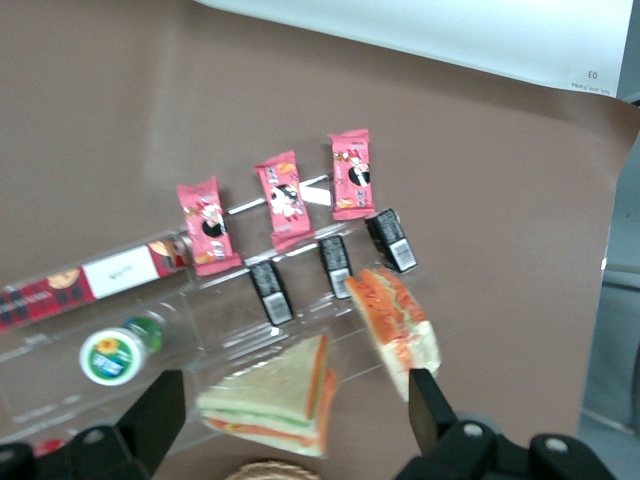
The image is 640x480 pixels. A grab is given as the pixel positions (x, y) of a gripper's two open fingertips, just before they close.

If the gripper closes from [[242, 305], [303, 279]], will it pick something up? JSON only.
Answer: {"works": true}

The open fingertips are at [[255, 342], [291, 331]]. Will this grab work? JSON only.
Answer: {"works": false, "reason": "slips"}

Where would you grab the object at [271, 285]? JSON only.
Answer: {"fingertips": [[251, 299], [292, 282]]}

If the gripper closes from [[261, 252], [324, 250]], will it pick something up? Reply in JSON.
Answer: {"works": false, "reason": "slips"}

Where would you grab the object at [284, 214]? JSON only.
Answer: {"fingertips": [[261, 207], [308, 195]]}

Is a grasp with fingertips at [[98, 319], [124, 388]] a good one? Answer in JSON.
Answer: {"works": true}

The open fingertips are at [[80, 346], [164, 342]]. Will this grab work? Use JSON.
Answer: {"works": true}

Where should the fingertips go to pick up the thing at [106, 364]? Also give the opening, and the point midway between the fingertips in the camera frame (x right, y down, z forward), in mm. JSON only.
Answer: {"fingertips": [[102, 319], [143, 379]], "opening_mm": 77, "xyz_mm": [-215, 117, 408]}

